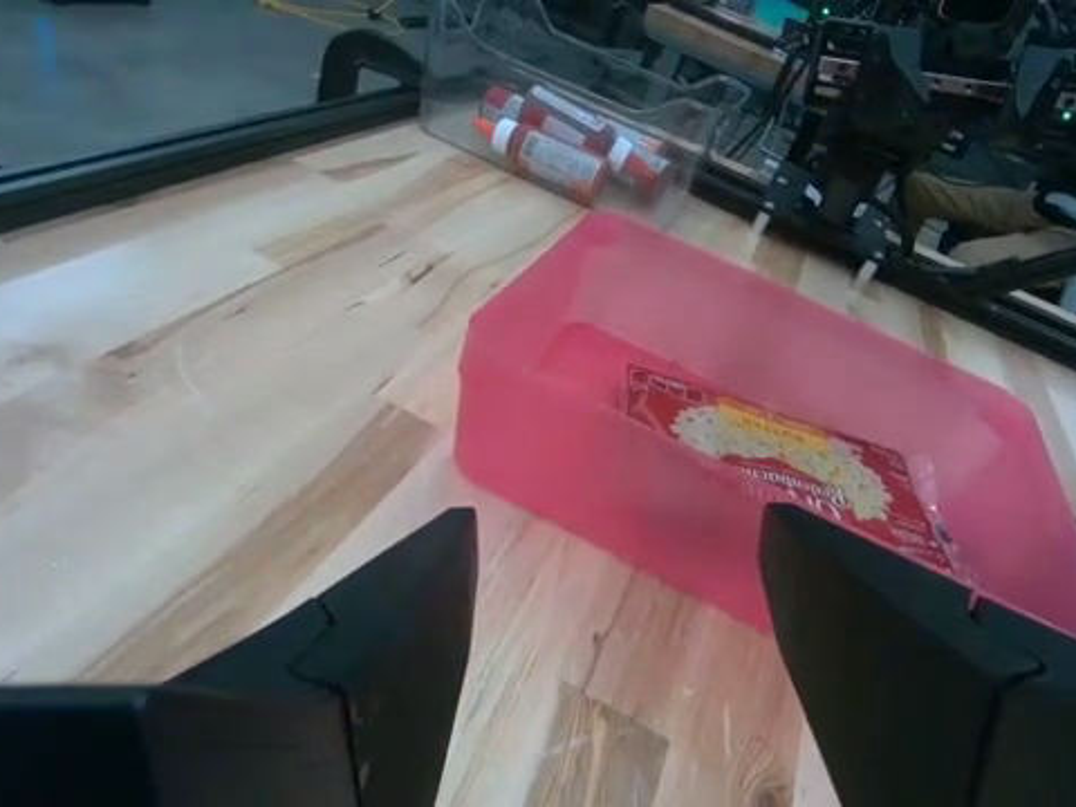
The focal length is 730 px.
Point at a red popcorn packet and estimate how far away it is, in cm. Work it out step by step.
Location: (819, 469)
Endpoints: (627, 394), (937, 519)
Size in the image = √((937 - 627)² + (519 - 394)²) = 334 px
Real size ≈ 17.1 cm
Distance from the camera = focal length × real size / size in the image = 730 × 17.1 / 334 = 37.4 cm
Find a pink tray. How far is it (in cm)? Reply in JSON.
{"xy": [626, 299], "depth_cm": 42.4}
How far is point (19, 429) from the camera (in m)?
0.253
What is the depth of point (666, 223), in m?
0.618
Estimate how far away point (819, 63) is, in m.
0.496
